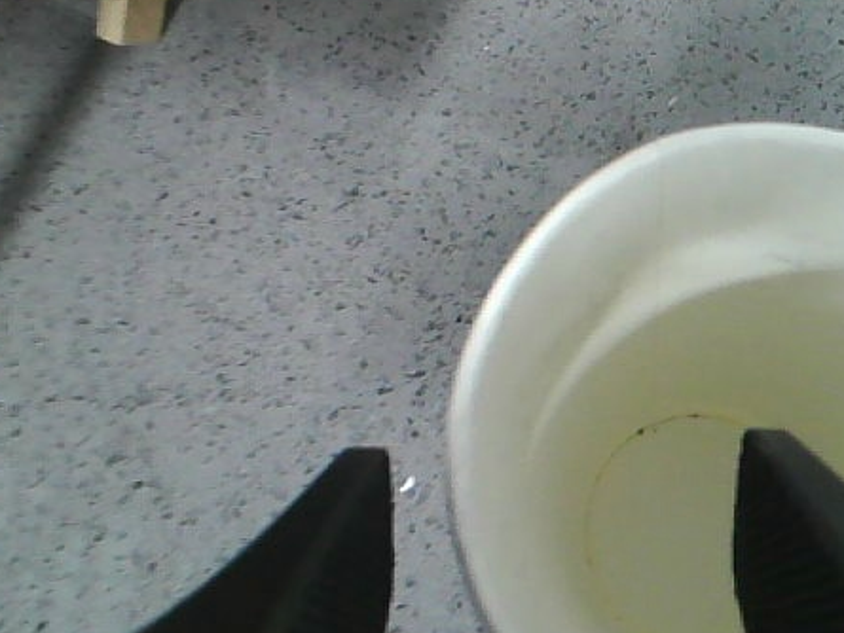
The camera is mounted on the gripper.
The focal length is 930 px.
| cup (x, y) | (808, 419) |
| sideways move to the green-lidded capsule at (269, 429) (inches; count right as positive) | Not in view |
